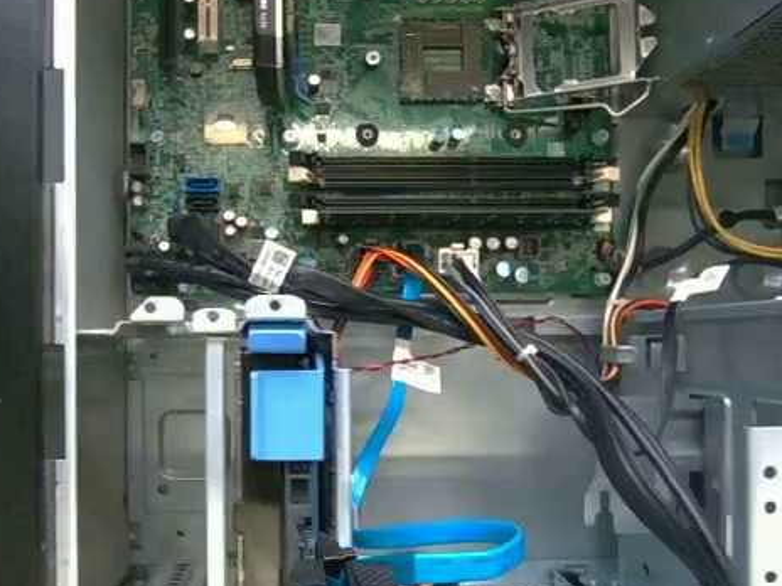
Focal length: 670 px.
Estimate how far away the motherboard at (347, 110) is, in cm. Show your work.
True size ~ 24.2 cm
Endpoints: (128, 110), (609, 110)
Size in pixels = 609 - 128 = 481 px
Depth = focal length * true size / size in pixels = 670 * 24.2 / 481 = 33.7 cm
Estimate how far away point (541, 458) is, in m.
0.353
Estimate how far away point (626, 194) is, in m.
0.342
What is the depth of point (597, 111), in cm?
33.5
